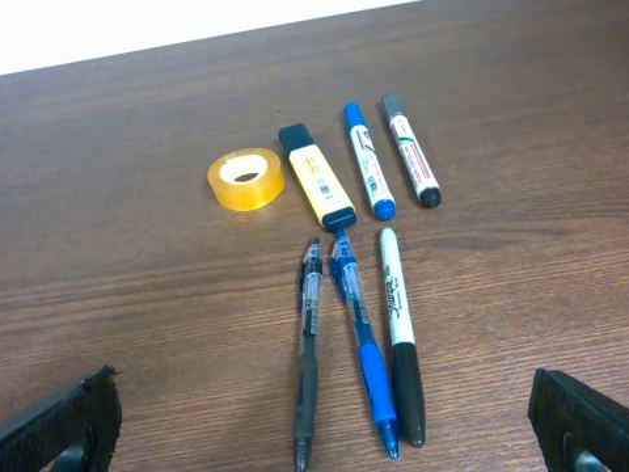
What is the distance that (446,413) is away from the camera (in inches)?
8.10

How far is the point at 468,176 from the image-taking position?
31.6 cm

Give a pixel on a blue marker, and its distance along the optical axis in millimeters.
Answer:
(370, 160), 319 millimeters

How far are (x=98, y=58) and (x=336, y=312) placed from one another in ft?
1.658

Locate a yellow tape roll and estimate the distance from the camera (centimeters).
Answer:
(245, 177), 33.0 centimeters

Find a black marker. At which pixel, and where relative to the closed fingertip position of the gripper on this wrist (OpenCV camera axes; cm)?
(412, 150), offset (7.2, -10.0, 22.8)

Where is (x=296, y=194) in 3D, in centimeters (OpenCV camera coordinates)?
(-1.3, -3.2, 32.9)

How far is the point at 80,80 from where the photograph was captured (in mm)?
518

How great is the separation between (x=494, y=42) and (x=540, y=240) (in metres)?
0.284

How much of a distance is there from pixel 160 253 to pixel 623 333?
0.951 feet

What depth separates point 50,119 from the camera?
0.461m

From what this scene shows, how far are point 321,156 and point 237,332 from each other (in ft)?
0.492

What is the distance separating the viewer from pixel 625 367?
208 mm

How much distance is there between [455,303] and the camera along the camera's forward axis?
0.246m

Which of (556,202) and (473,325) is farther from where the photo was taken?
(556,202)

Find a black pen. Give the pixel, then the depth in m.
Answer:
[308,354], 0.232 m

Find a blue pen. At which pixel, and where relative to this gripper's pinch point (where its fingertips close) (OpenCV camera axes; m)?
(363, 348), offset (0.023, 0.025, 0.131)

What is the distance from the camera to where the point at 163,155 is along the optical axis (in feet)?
1.276

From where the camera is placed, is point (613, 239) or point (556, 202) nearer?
point (613, 239)

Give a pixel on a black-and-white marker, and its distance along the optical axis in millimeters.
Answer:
[399,333], 227 millimeters

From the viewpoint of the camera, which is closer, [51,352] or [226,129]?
[51,352]

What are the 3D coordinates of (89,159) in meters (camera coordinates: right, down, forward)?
(-0.208, -0.071, 0.400)

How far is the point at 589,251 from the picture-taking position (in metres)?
0.257
